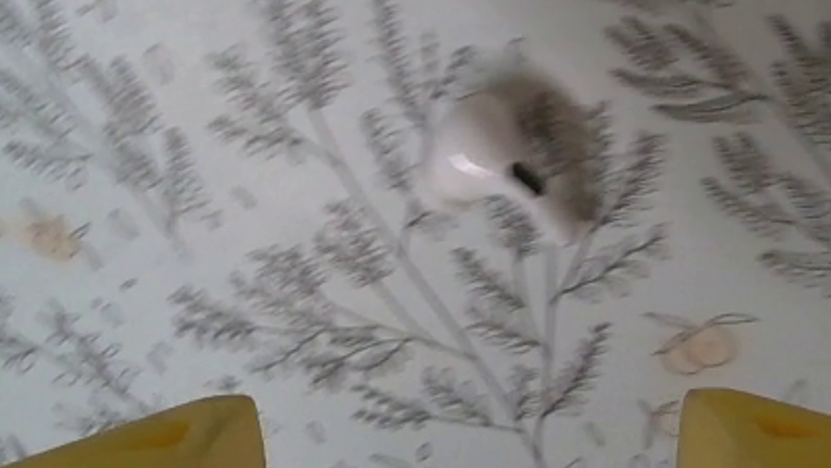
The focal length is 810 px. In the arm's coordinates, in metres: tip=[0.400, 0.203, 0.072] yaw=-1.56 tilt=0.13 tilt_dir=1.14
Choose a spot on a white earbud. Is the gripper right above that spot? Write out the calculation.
White earbud: pixel (480, 150)
Going straight down, the gripper lands at: (503, 197)
Offset right in the image ≈ -0.003 m
Offset up in the image ≈ 0.015 m
Image right, in the arm's axes = (cos(yaw), sin(yaw)) = (cos(-1.56), sin(-1.56)) = (0.011, -1.000)
Image up, in the arm's axes = (-sin(yaw), cos(yaw)) = (1.000, 0.011)
Move = offset right × image right + offset up × image up = -0.003 × (0.011, -1.000) + 0.015 × (1.000, 0.011) = (0.015, 0.003) m
Goal = tip + move = (0.400, 0.203) + (0.015, 0.003) = (0.415, 0.206) m
Length of the move = √(0.015² + 0.003²) = 0.015 m
Lined up (within 0.02 m)? 0.015 < 0.02, so yes
